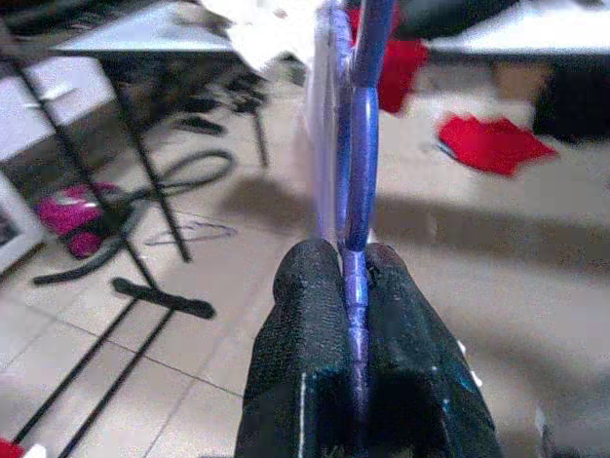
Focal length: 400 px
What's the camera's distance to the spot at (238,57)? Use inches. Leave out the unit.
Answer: 28.5
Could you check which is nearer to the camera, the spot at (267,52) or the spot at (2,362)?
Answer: spot at (267,52)
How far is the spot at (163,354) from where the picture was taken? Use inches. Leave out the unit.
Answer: 41.1
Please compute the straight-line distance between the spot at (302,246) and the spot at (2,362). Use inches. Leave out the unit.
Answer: 52.4
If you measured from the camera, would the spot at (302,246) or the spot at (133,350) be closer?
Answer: spot at (302,246)
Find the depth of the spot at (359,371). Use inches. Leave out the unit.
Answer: 2.5
